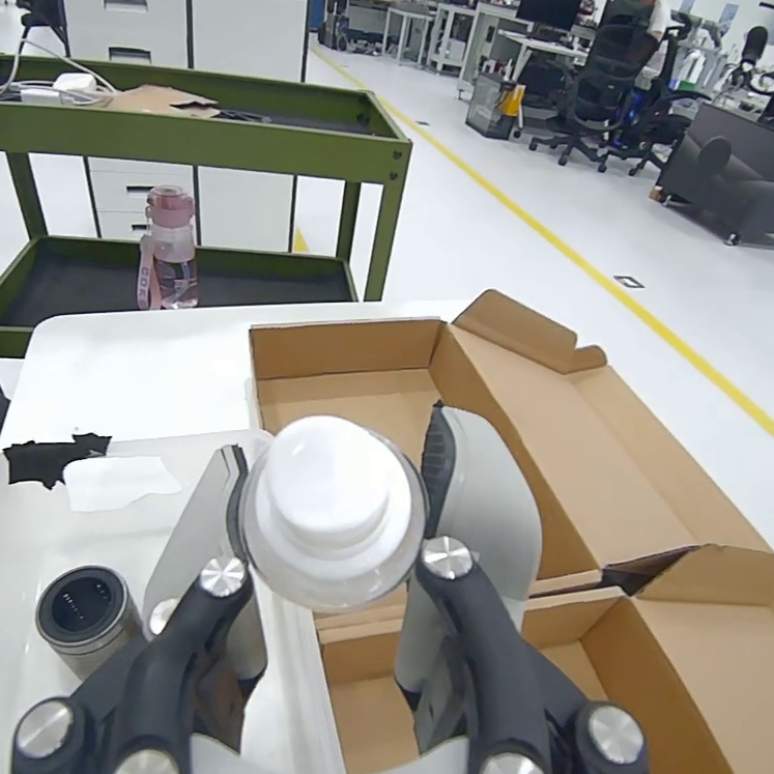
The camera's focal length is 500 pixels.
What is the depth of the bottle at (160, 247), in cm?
88.0
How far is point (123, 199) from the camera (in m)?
1.799
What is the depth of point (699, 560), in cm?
32.4
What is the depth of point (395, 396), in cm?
54.3
